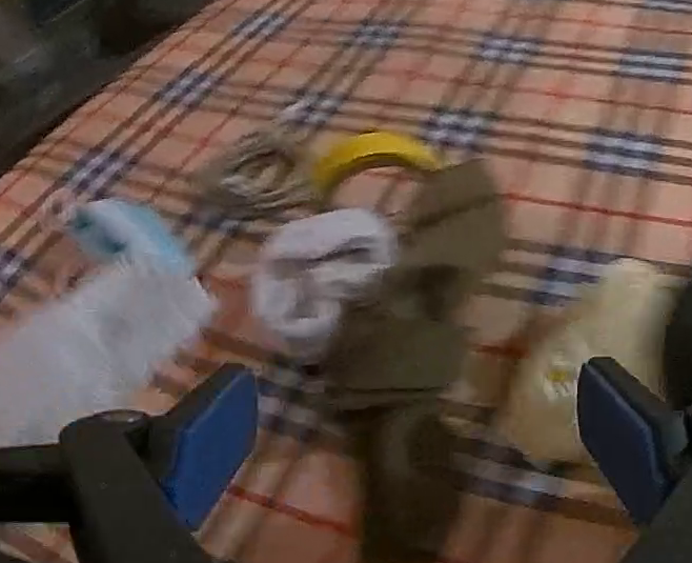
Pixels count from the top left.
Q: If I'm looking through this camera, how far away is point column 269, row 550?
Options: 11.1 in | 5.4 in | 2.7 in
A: 11.1 in
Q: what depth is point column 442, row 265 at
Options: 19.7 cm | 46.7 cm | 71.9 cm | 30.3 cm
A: 30.3 cm
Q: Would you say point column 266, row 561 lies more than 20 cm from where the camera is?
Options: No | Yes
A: Yes
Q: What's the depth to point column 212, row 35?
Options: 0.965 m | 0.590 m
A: 0.590 m
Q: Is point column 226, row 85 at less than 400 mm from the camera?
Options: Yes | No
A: No
